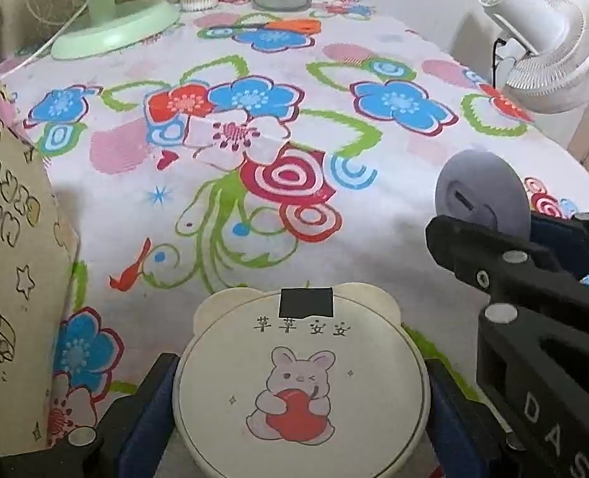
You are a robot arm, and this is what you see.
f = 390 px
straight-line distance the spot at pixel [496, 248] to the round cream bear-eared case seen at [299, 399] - 0.070 meters.
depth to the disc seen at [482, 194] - 0.115 meters.
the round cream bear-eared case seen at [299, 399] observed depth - 0.097 meters.
